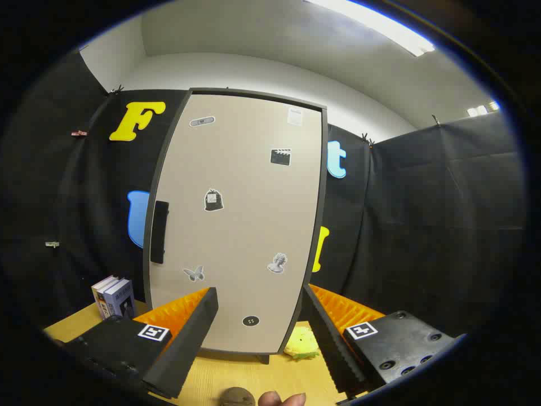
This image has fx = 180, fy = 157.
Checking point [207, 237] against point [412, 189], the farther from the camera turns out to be point [412, 189].
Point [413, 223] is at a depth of 26.6 in.
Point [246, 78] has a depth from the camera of 37.7 in.
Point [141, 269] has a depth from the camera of 24.8 in.
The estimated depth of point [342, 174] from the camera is 38.8 in.
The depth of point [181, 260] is 13.6 in.
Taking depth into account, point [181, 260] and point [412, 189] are 39.0 in apart.
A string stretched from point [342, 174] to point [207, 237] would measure 34.2 in.
